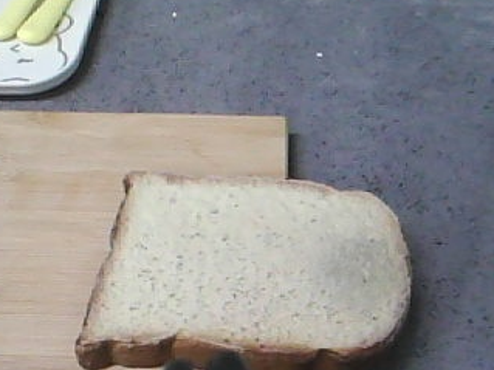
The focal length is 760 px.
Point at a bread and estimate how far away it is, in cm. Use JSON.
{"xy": [285, 274], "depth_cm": 33.8}
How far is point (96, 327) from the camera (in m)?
0.322
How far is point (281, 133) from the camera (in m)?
0.435
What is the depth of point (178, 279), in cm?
33.9
